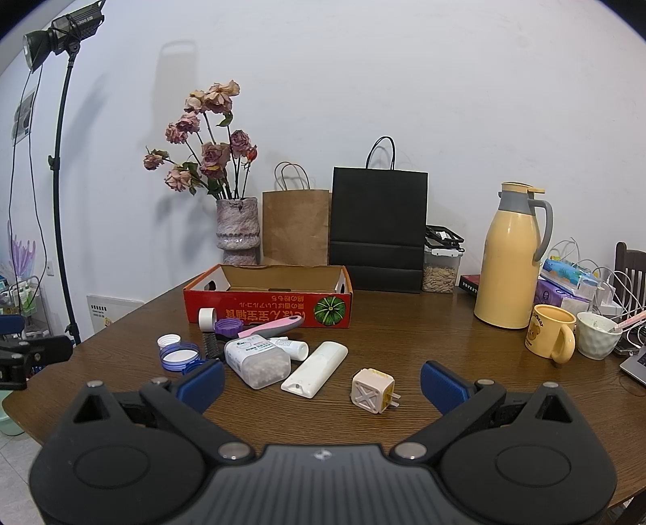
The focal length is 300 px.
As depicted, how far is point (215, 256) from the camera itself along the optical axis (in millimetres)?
984

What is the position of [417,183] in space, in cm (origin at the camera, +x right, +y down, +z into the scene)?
(24.1, -28.1, 71.6)

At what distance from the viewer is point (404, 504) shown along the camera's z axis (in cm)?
4.0

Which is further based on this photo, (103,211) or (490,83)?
(103,211)

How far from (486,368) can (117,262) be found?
1335 millimetres

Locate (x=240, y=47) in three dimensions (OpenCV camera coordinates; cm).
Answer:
(-28.6, -83.6, 74.3)

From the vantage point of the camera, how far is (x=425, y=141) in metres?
0.777

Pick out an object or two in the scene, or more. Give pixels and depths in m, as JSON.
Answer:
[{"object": "small white tube", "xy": [288, 346], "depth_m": 0.431}, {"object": "yellow thermos jug", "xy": [510, 259], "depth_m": 0.530}, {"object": "yellow bear mug", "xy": [551, 337], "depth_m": 0.423}, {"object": "white remote control", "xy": [315, 368], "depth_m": 0.404}]

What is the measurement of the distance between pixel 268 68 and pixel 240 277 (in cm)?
68.5

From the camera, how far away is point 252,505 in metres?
0.040

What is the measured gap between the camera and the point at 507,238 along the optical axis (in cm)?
53.0

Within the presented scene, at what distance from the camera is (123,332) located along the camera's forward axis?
1.662 feet

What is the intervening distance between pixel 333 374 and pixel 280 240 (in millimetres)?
540

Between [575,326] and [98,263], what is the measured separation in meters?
1.679

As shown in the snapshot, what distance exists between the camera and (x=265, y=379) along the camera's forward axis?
1.245 ft

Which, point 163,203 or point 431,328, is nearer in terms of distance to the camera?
point 431,328

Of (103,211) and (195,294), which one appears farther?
(103,211)

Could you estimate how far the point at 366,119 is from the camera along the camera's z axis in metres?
0.783
